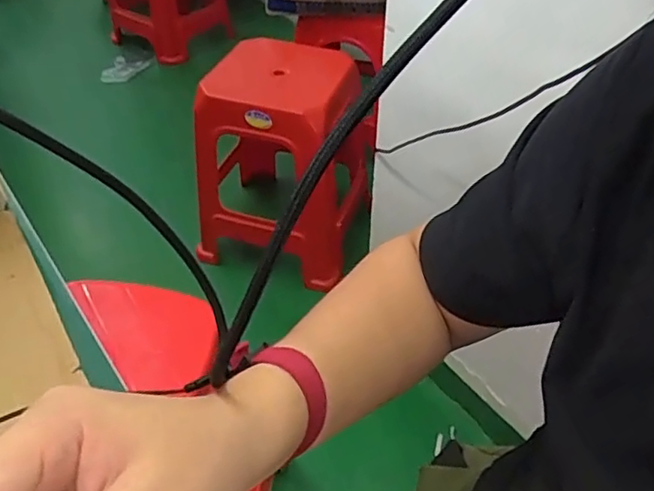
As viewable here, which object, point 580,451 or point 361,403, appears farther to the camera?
point 361,403

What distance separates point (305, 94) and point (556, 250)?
1.054 m

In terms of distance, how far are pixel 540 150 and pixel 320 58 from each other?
118.2 centimetres

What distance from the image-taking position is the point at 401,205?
123.3cm

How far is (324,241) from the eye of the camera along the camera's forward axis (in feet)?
5.061

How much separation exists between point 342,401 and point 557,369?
0.125 meters

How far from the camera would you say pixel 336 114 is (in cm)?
133.3

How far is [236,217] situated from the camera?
1476 mm

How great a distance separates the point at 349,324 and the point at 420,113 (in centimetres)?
62.1

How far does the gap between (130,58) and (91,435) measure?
2.656 metres

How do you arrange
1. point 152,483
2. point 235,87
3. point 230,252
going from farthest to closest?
point 230,252
point 235,87
point 152,483

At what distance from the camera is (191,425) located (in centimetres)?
24.2

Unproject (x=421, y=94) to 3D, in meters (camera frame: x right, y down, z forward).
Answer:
(0.145, -0.231, 0.890)

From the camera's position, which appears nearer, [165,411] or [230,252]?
[165,411]

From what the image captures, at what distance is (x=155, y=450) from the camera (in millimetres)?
224

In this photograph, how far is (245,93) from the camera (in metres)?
1.272

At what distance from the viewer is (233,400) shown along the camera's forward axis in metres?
0.269

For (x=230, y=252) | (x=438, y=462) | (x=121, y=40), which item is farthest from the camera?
(x=121, y=40)

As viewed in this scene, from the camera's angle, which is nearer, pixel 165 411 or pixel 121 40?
pixel 165 411

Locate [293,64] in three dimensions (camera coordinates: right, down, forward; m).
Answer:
(-0.078, -0.419, 1.358)

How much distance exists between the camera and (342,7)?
61.36 inches

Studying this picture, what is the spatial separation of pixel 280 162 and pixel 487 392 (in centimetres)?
96.3

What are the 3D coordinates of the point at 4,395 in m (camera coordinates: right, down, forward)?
(-0.226, 0.105, 0.423)
